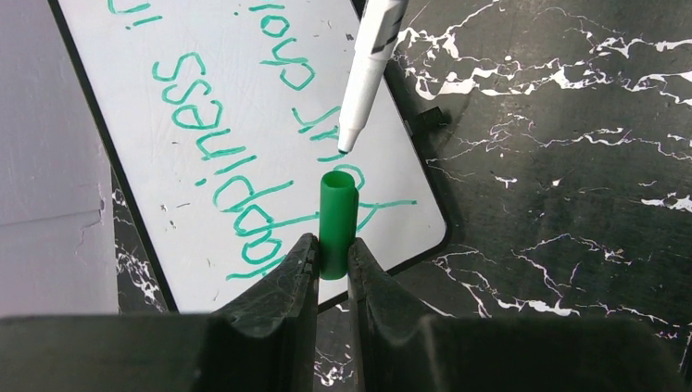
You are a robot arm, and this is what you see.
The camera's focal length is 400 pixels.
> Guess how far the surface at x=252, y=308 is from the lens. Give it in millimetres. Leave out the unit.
78
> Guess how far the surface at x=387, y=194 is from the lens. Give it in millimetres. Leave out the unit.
303
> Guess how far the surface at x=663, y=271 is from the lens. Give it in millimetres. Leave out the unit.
267
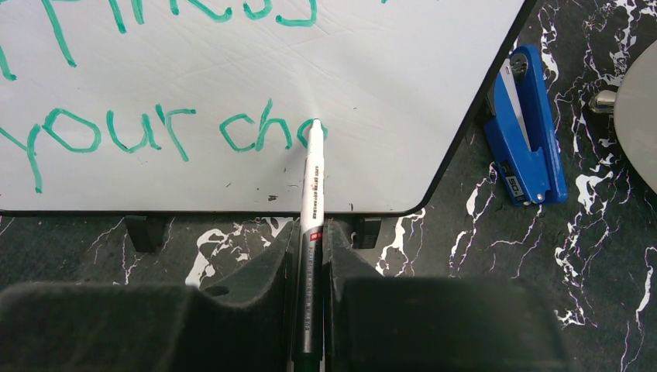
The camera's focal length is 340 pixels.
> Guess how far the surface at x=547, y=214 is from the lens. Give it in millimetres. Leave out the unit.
316
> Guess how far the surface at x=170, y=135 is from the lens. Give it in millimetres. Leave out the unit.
186
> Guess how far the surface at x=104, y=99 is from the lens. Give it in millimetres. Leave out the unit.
166
